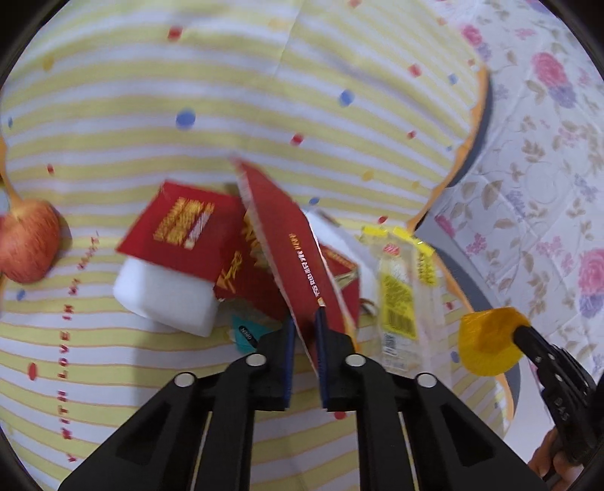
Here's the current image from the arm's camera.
- camera-nearest of the surface at [290, 329] and the surface at [385, 70]: The surface at [290, 329]
- the surface at [290, 329] to the surface at [385, 70] dist: 23.4 cm
- the surface at [330, 456] vs the surface at [423, 255] nearer: The surface at [330, 456]
- sensor-to-surface at [144, 324] distance: 12.9 cm
- the surface at [423, 255] to the surface at [204, 357] dist: 28.2 cm
- distance from camera to the surface at [233, 259]: 14.2 cm
- depth reading for the surface at [204, 357]: 13.0 cm
